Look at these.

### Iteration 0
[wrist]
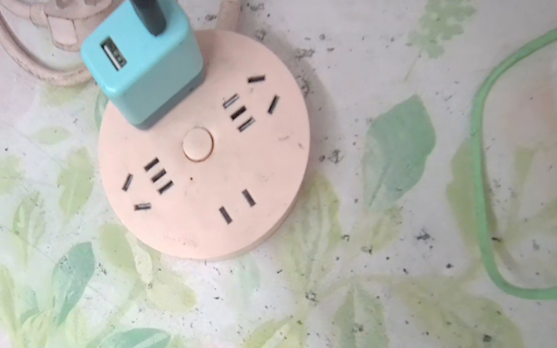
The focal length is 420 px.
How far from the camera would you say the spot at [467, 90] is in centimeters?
23.6 centimetres
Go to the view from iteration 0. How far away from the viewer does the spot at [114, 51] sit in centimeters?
15.8 centimetres
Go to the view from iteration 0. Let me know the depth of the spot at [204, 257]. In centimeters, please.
18.9 centimetres

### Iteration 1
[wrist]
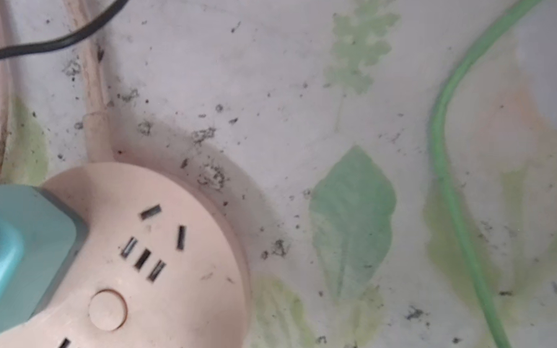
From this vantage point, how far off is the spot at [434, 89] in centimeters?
17.4 centimetres
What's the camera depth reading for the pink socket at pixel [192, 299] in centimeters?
13.8 centimetres
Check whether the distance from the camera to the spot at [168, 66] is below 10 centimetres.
no

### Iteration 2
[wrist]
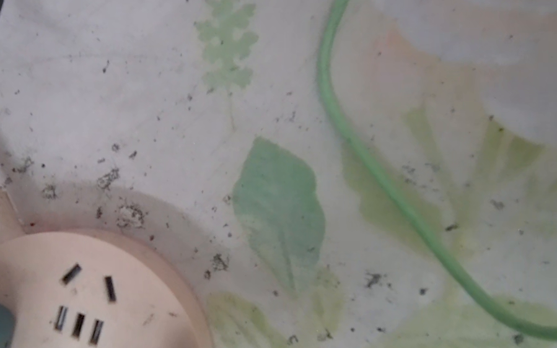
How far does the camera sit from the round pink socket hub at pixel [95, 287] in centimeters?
12.0 centimetres
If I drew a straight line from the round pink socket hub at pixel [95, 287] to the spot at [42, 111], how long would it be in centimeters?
7.2 centimetres
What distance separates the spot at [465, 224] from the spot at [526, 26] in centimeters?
6.2 centimetres
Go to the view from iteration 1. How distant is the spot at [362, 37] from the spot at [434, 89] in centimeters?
3.1 centimetres

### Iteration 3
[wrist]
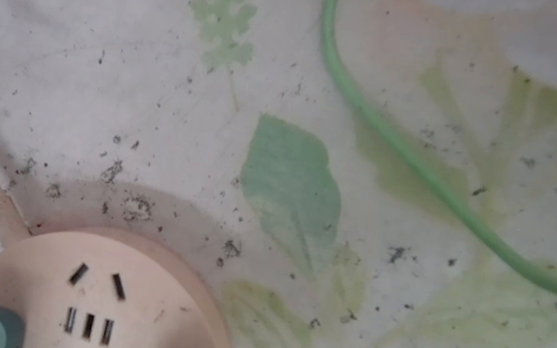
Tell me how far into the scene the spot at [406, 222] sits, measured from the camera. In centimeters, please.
15.5 centimetres
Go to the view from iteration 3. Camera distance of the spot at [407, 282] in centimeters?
15.3 centimetres

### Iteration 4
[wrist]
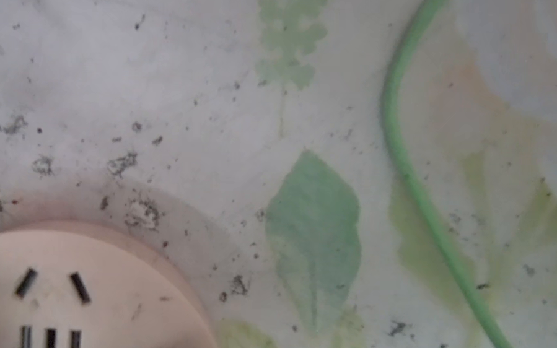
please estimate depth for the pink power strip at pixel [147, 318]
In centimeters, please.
9.7 centimetres
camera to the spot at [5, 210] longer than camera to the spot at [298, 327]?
no
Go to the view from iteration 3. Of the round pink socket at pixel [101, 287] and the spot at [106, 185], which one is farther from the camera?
the spot at [106, 185]

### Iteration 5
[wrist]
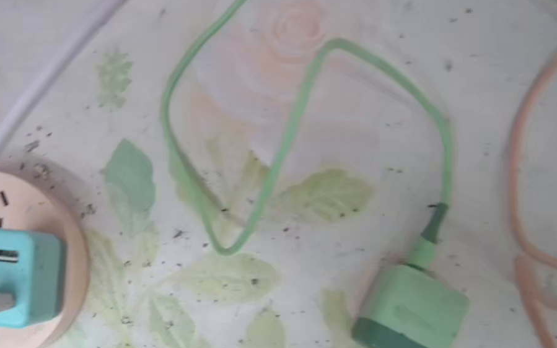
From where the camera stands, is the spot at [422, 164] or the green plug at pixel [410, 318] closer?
the green plug at pixel [410, 318]
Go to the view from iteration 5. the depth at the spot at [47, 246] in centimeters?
17.1 centimetres
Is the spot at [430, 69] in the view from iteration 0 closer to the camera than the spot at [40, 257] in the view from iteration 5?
no
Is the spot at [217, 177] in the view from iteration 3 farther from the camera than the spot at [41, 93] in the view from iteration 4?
yes
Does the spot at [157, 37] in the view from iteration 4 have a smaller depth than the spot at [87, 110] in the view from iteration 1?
yes
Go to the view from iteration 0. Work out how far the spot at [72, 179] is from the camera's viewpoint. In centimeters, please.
22.2 centimetres
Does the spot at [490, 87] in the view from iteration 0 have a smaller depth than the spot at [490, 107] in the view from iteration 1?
no
